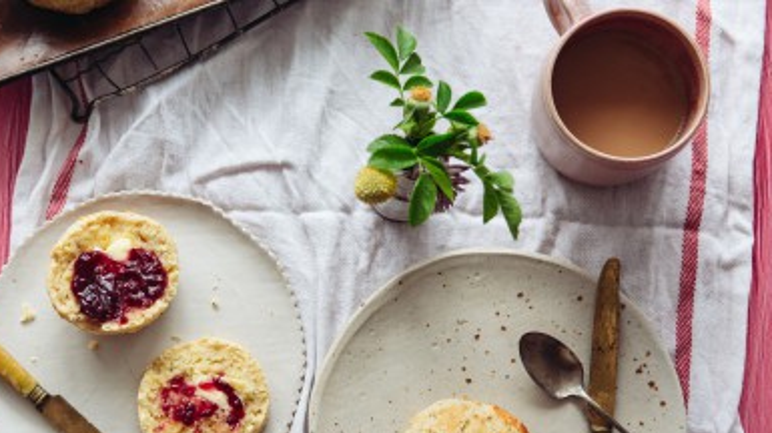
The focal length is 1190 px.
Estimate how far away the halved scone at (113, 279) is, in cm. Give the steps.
Edges: (48, 271), (179, 270)
True size ≈ 7.3 cm
Size in the image = √((179 - 48)² + (271 - 270)²) = 131 px
Depth = focal length × true size / size in the image = 1190 × 7.3 / 131 = 66.3 cm
